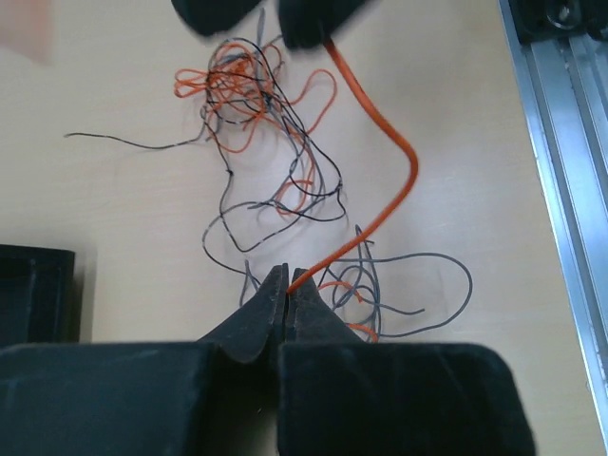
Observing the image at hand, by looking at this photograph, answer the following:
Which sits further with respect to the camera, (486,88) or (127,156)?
(127,156)

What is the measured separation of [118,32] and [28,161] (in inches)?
6.18

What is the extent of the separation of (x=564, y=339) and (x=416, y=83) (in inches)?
8.95

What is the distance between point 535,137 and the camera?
0.948 feet

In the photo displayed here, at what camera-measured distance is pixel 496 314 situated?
0.264 metres

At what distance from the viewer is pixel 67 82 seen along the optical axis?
1.217 feet

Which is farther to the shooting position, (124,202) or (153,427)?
(124,202)

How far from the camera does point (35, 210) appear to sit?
1.117 feet

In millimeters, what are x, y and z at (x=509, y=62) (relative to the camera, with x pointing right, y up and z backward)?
(170, 143, -308)

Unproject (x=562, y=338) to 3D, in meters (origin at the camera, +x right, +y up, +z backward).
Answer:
(0.177, -0.073, -0.254)

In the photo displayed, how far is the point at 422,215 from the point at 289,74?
174 millimetres

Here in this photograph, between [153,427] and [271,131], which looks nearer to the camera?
[153,427]

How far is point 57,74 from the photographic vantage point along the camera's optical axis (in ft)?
1.231

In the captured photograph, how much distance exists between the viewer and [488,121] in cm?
29.9

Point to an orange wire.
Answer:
(412, 172)

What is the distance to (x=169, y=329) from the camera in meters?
0.296

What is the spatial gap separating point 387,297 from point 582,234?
0.148m

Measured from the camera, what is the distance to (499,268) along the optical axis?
0.890 ft
